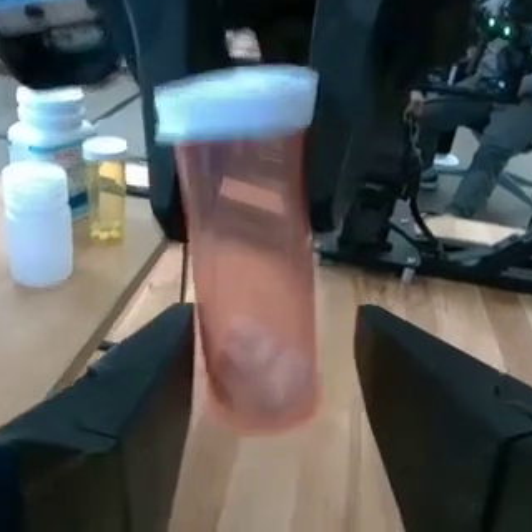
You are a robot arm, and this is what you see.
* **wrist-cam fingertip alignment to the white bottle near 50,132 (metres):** 0.122 to the left and 0.005 up
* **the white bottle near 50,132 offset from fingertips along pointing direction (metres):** 0.226
